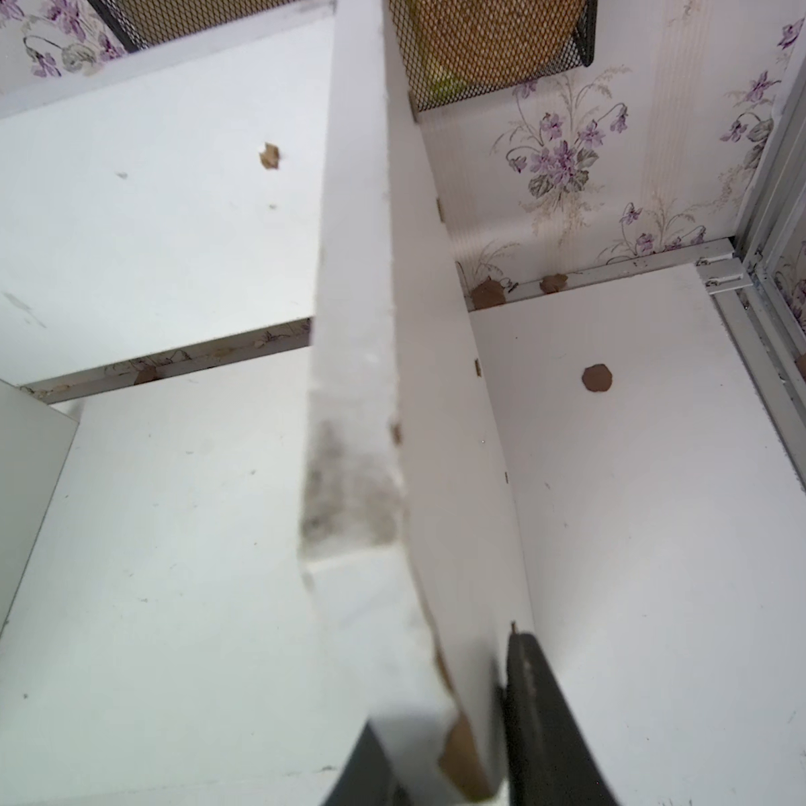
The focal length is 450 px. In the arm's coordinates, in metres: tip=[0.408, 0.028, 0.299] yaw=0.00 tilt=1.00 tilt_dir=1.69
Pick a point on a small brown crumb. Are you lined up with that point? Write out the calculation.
Small brown crumb: pixel (598, 379)
Spot straight below the gripper: (462, 659)
Gap right in the picture ≈ 0.082 m
Gap up in the picture ≈ 0.243 m
Picture right, in the arm's axes = (cos(yaw), sin(yaw)) = (cos(0.00), sin(0.00)) = (1.000, 0.000)
Picture up, in the arm's axes = (-sin(yaw), cos(yaw)) = (0.000, 1.000)
Move = gap right × picture right + gap up × picture up = 0.082 × (1.000, 0.000) + 0.243 × (0.000, 1.000) = (0.082, 0.243) m
Target = tip + move = (0.408, 0.028) + (0.082, 0.243) = (0.490, 0.271) m
Distance to move = √(0.082² + 0.243²) = 0.256 m
Lined up (within 0.02 m)? 0.256 ≥ 0.02, so no
